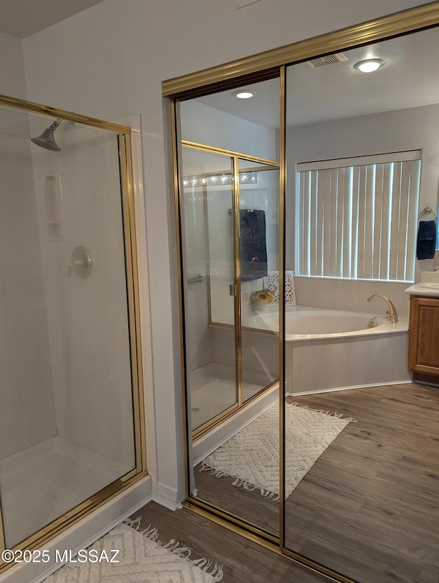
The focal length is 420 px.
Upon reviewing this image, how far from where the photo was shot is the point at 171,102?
2.04 metres

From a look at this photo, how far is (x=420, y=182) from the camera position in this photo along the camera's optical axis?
183 centimetres

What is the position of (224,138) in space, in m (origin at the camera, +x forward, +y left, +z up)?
(2.26, -0.03, 0.82)

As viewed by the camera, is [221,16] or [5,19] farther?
[5,19]

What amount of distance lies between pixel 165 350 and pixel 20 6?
1875 mm

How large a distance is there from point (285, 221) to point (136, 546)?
5.50 feet

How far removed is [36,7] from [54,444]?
2.42 meters

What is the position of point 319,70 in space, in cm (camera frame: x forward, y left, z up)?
(169, -40, 89)

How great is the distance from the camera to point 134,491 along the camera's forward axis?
2260mm

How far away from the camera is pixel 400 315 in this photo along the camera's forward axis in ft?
6.65

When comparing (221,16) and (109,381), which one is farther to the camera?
(109,381)

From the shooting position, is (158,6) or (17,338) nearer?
(158,6)

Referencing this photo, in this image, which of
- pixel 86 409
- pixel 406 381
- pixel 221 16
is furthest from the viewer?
pixel 86 409

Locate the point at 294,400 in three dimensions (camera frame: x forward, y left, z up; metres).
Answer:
(2.10, -0.37, -0.54)

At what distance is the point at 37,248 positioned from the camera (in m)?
2.29

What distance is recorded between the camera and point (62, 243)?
2.29m

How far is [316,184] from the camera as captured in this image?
6.31 ft

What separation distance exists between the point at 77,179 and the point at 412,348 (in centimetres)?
189

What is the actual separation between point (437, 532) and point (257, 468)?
2.86ft

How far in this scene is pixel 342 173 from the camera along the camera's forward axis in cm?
194

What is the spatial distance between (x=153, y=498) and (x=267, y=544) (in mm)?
697

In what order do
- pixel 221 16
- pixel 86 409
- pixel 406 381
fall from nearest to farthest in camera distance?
1. pixel 221 16
2. pixel 406 381
3. pixel 86 409

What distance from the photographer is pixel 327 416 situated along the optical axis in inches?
84.2
